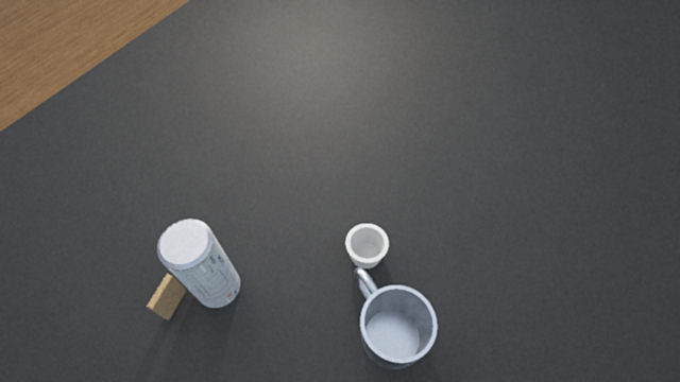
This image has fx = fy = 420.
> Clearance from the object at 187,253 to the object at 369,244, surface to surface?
134mm
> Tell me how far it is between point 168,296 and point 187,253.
114mm
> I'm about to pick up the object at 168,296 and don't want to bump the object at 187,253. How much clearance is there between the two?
13mm
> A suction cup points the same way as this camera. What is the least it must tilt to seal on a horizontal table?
31°
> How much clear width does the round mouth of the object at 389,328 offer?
69mm
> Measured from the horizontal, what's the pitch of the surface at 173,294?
90°
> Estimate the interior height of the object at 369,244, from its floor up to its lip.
33mm
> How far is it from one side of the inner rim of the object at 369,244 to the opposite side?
41mm
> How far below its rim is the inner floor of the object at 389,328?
65mm
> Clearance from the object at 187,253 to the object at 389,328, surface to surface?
137mm
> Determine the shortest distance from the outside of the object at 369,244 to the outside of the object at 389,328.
10mm
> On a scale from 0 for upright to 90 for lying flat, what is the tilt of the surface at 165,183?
90°
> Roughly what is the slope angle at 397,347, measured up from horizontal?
0°
